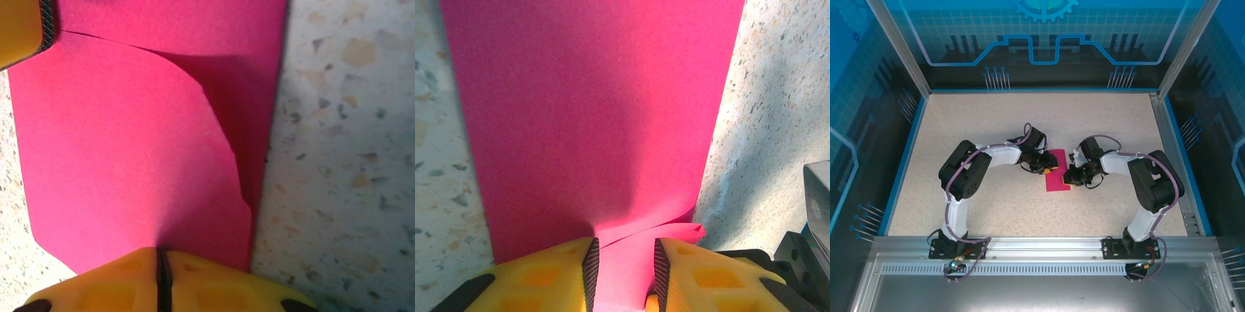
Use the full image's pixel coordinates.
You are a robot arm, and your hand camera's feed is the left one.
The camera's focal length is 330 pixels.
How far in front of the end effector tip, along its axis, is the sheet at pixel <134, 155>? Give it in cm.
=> 0.9cm
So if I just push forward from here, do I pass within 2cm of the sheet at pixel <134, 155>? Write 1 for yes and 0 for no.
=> 0
